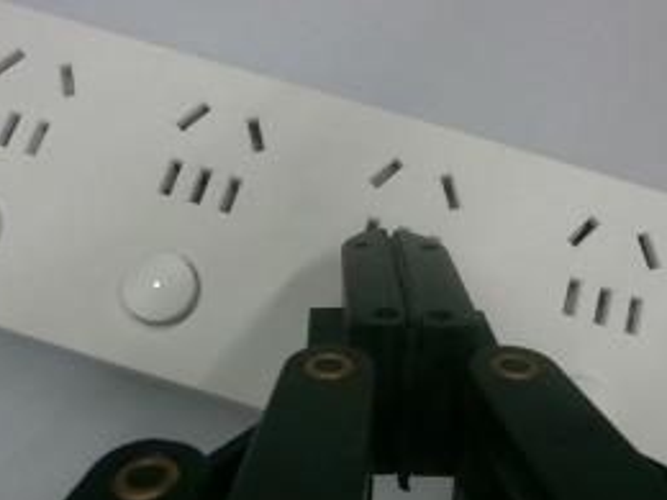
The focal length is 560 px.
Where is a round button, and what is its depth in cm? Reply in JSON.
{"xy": [160, 285], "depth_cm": 10.8}
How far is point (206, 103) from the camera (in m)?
0.119
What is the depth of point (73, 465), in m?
0.130
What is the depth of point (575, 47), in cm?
16.0
